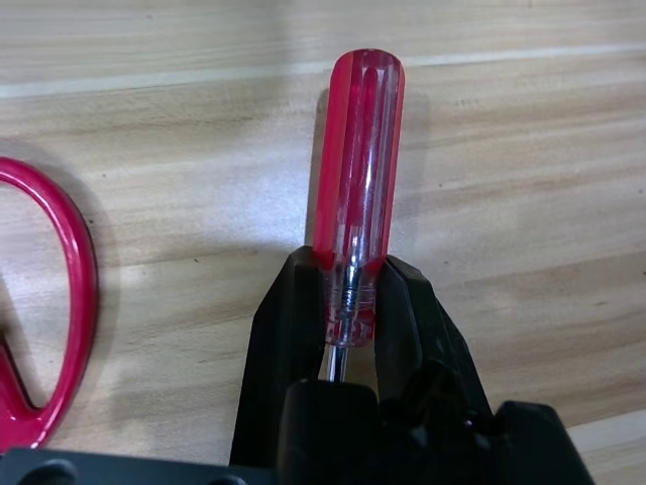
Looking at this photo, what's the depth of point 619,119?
Around 14.0 cm
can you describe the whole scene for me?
a black gripper is holding a screwdriver with a red and clear plastic handle over a light wood-grain surface. at the left edge there's a red curved loop that looks like a handle, only partly in view.
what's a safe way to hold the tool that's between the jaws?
by its handle, tip pointing away
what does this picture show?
a screwdriver with a see-through red handle gripped by black jaws above a pale wooden surface, with part of a red loop off to the left.
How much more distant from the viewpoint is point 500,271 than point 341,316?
Around 2.1 cm
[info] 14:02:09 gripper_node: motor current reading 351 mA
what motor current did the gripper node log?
351 mA
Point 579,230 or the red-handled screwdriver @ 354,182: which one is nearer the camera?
The red-handled screwdriver @ 354,182
